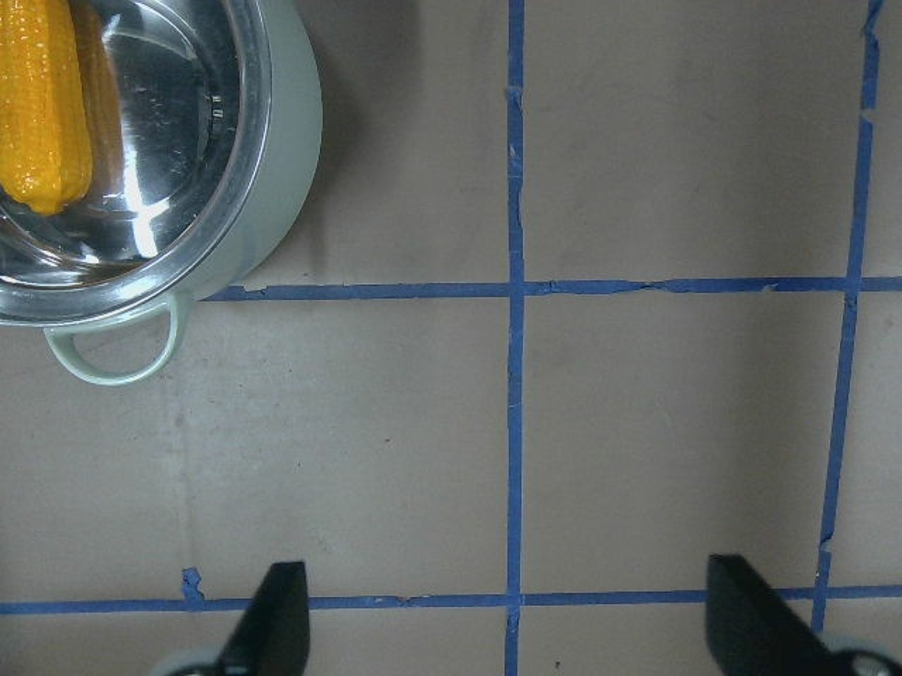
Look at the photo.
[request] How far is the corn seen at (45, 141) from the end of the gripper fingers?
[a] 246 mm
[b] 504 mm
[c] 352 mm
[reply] [c]
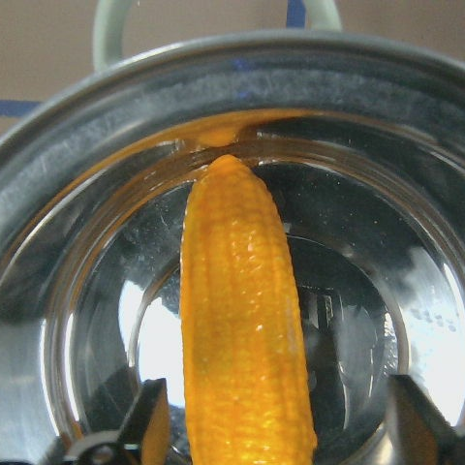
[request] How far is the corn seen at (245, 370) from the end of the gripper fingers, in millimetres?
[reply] 16 mm
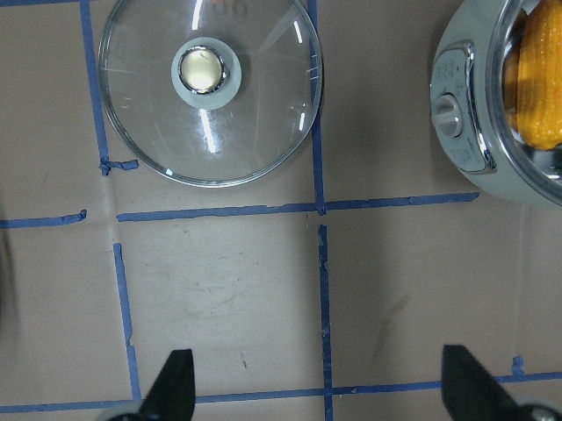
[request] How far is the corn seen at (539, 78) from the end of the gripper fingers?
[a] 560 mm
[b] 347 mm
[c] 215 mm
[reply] [b]
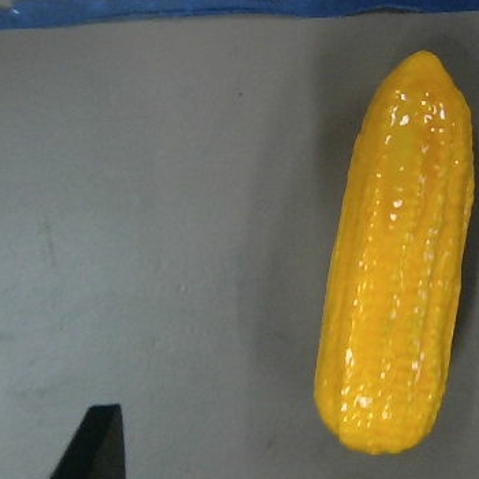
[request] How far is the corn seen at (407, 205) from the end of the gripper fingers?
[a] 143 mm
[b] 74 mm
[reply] [b]
